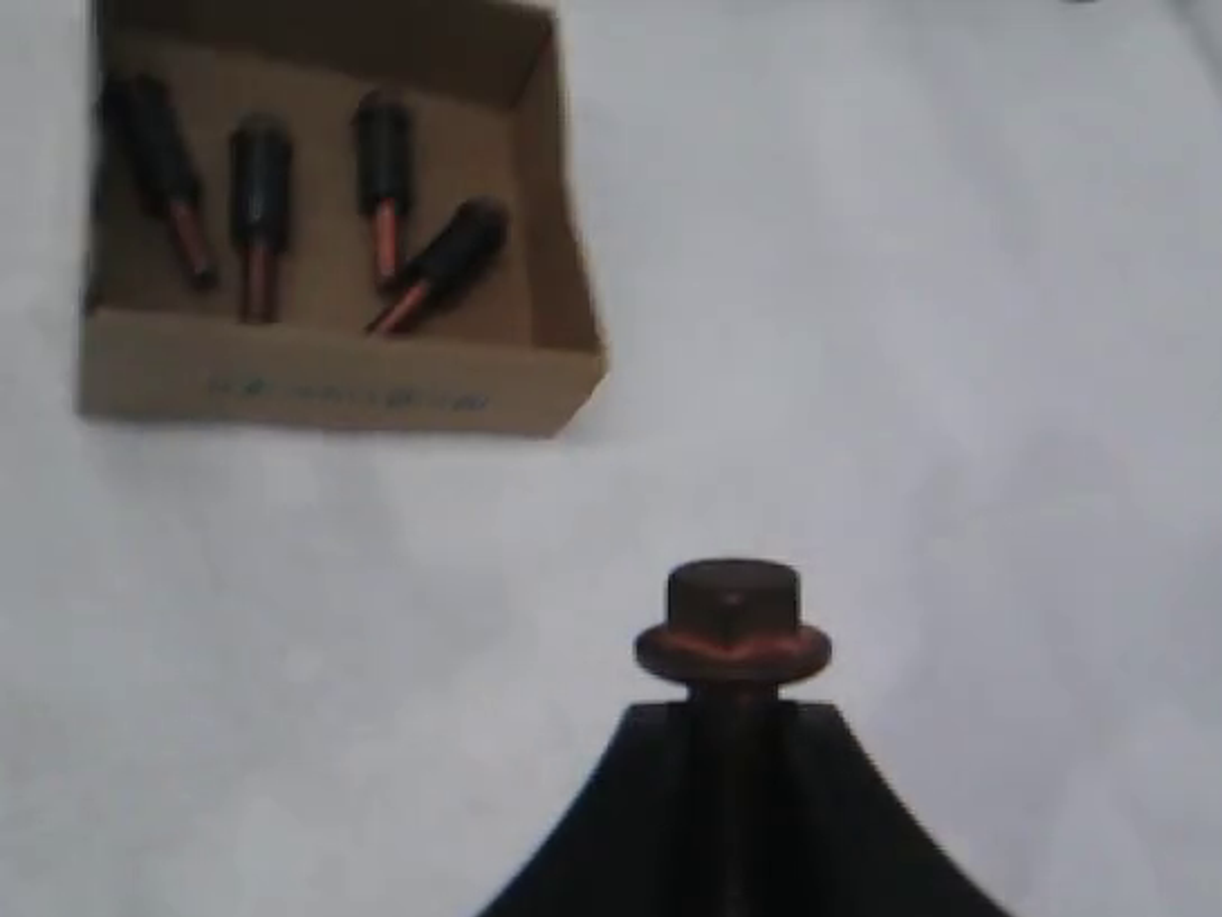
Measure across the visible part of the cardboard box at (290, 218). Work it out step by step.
True span ≈ 15.8 cm
Edges: (93, 218), (570, 218)
Span in the image = 570 - 93 = 477 px
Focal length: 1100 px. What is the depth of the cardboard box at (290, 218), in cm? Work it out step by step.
Distance = focal length × true span / span in the image = 1100 × 15.8 / 477 = 36.4 cm
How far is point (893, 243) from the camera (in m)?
0.613
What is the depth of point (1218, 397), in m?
0.722
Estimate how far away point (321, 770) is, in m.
0.339
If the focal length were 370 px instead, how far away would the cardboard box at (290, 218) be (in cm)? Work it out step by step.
Distance = focal length × true span / span in the image = 370 × 15.8 / 477 = 12.3 cm
